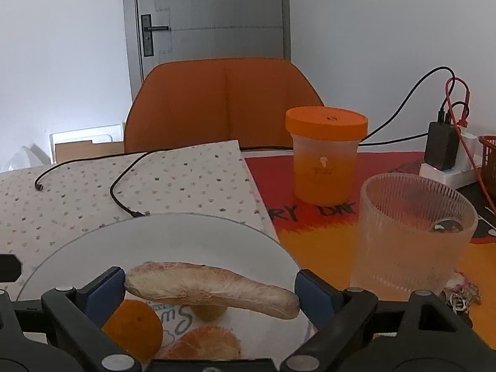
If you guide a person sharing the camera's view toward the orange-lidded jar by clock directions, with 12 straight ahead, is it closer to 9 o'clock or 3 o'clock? 3 o'clock
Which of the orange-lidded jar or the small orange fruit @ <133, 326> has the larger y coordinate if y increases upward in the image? the orange-lidded jar
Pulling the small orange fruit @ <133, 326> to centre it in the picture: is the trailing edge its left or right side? left
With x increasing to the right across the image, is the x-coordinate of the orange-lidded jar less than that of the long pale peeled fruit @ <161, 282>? no
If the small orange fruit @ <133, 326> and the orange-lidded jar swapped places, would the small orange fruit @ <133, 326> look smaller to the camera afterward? yes
